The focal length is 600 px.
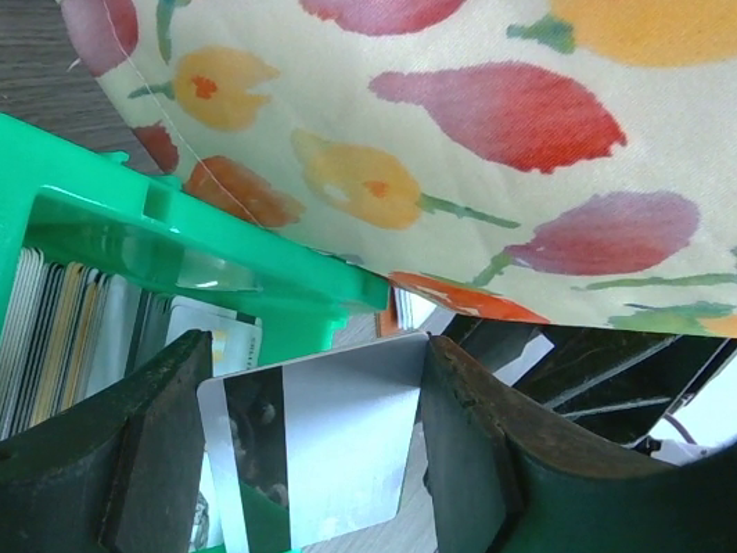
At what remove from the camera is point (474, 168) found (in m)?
0.120

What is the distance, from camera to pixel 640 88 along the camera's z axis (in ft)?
0.325

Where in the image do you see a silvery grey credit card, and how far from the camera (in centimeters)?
(358, 419), 14.5 centimeters

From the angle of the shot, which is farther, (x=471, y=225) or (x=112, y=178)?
(x=471, y=225)

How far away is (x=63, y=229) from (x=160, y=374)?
0.041 metres

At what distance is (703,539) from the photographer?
1.73 inches

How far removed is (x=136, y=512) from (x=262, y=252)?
0.076 meters

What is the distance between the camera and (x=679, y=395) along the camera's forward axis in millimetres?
195

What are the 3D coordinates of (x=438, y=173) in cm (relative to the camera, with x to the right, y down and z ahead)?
(1.4, -2.1, 12.4)

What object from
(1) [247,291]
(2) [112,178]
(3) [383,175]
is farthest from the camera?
(1) [247,291]

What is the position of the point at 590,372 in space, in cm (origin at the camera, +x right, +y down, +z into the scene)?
(6.7, 2.9, 18.8)

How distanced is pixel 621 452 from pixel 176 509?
7.7cm

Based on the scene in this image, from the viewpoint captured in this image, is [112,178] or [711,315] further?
[711,315]

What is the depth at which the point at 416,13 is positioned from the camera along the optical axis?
10.0cm

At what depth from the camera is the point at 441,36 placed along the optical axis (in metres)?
0.102

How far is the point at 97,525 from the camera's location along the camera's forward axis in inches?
2.74

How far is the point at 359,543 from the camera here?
366 millimetres

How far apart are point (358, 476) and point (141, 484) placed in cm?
7.8
